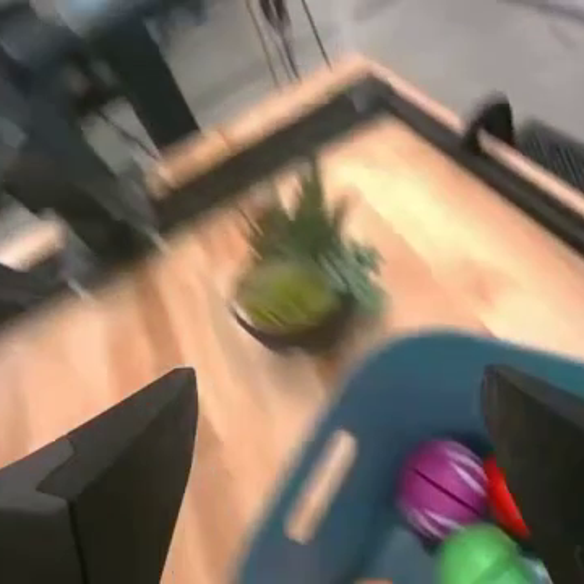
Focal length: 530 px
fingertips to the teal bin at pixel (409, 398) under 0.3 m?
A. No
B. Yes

B

